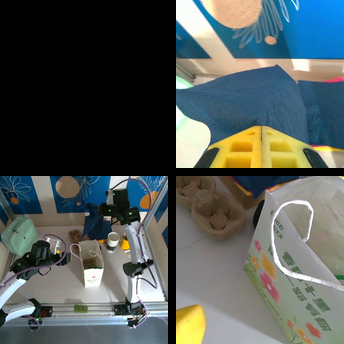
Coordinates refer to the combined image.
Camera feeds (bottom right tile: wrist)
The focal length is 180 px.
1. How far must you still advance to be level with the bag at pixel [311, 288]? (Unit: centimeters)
10.4 centimeters
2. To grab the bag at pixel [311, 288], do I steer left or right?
Right
